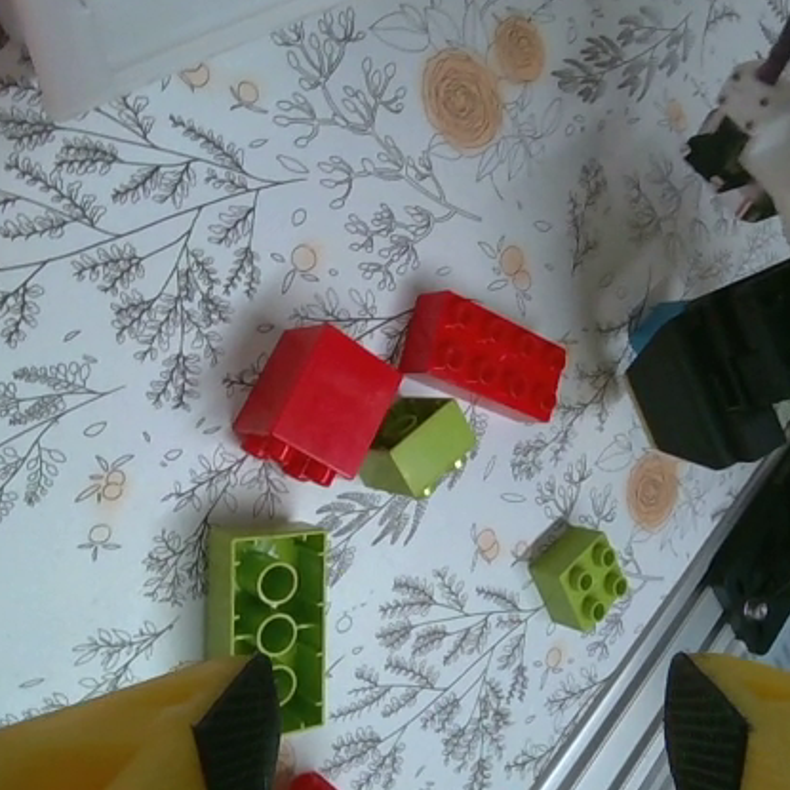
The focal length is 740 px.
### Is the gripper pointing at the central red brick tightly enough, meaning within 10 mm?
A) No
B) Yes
A

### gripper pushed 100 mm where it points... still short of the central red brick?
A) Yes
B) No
A

